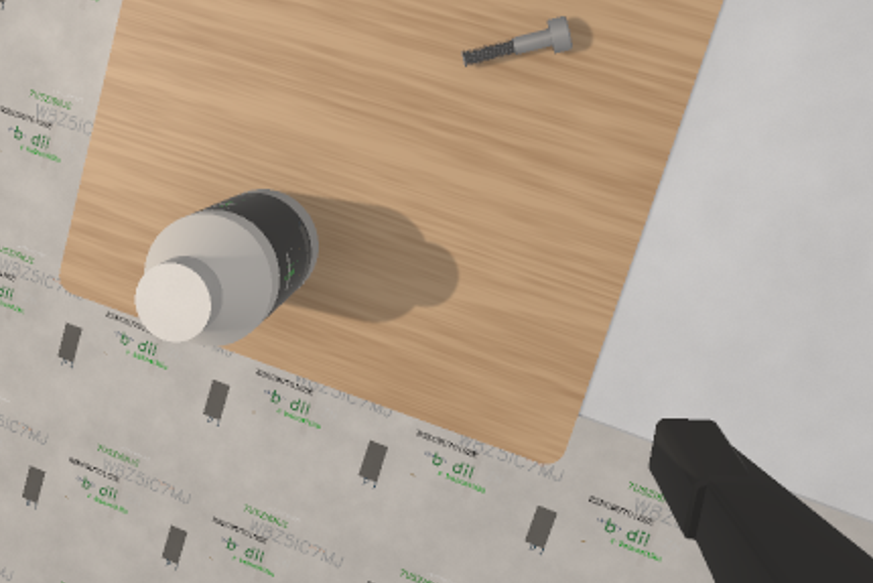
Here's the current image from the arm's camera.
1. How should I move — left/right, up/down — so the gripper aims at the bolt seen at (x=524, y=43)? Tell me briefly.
Roughly 8.5 cm right and 0.8 cm up.
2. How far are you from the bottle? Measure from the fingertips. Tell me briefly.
21.3 cm in a straight line.
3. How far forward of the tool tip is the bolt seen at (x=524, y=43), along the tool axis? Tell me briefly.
Approximately 27.8 cm.
